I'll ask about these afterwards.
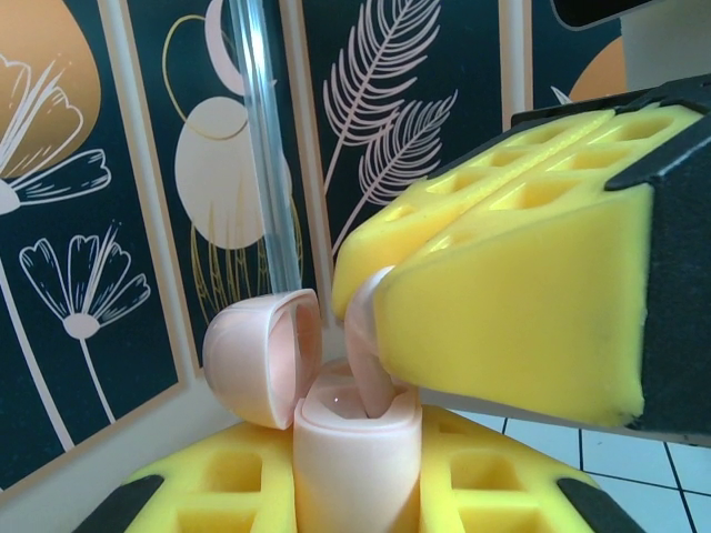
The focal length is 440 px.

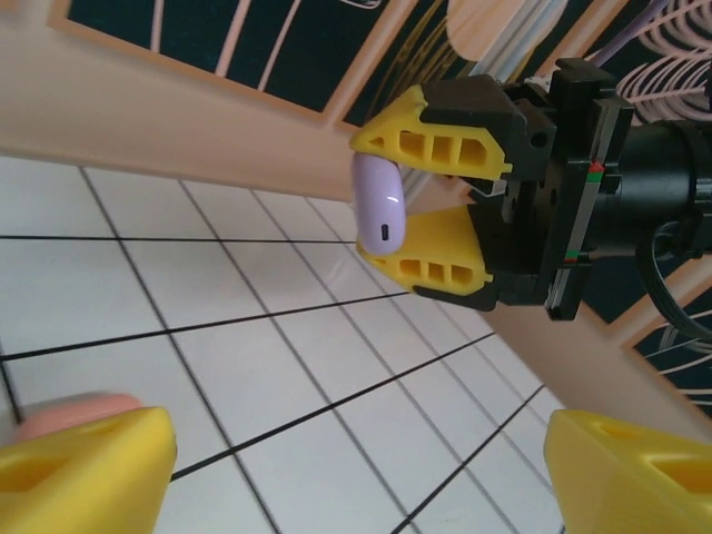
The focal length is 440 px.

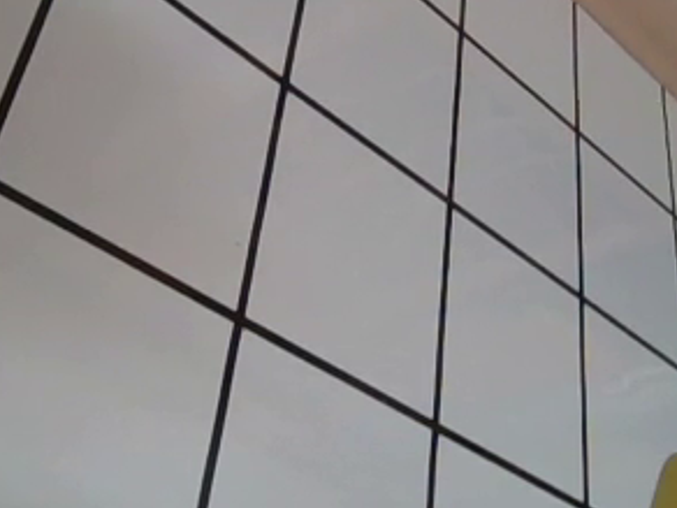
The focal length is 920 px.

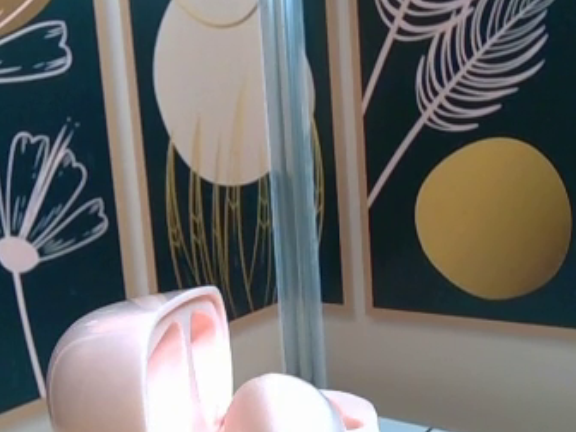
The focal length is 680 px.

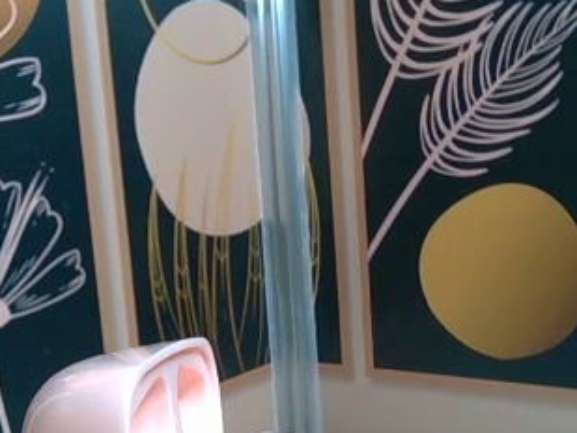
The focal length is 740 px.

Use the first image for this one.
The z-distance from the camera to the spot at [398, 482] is 6.2 centimeters.
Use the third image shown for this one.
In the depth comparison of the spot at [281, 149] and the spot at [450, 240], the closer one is the spot at [281, 149].
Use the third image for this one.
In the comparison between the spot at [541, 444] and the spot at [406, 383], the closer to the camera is the spot at [406, 383].
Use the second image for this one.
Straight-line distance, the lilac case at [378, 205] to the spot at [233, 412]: 20.0 centimeters.
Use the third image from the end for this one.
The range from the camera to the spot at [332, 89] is 37.2 centimeters.
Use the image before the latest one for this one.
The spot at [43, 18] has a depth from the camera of 60.8 centimeters.
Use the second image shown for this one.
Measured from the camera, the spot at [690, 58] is 58.2 centimeters away.
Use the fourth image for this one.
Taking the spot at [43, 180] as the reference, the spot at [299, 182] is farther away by 26.5 centimeters.
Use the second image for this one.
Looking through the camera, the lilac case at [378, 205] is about 17.8 centimeters away.
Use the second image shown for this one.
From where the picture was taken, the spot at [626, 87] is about 62.7 centimeters away.
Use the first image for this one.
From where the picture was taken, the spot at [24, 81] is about 46.0 centimeters away.
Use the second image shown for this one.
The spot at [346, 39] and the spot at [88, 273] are 39.4 centimeters apart.
